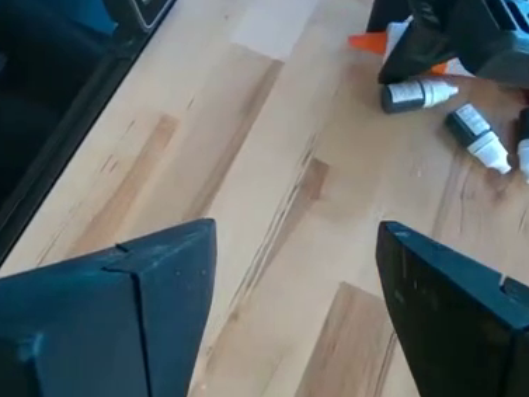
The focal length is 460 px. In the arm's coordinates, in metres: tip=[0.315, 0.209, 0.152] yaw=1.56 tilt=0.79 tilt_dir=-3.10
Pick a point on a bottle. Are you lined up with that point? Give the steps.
Bottle: pixel (467, 125)
Spot straight below the gripper: (294, 312)
Gap right in the picture: about 0.109 m
Gap up in the picture: about 0.106 m
Picture right, in the arm's axes = (cos(yaw), sin(yaw)) = (cos(1.56), sin(1.56)) = (0.011, 1.000)
Picture up, in the arm's axes = (-sin(yaw), cos(yaw)) = (-1.000, 0.011)
Move = gap right * picture right + gap up * picture up = 0.109 * (0.011, 1.000) + 0.106 * (-1.000, 0.011) = (-0.105, 0.110) m
New position = tip + move = (0.315, 0.209) + (-0.105, 0.110) = (0.210, 0.319) m
Length of the move = sqrt((-0.105)^2 + 0.110^2) = 0.152 m
Lined up (within 0.02 m)? 0.152 >= 0.02, so no
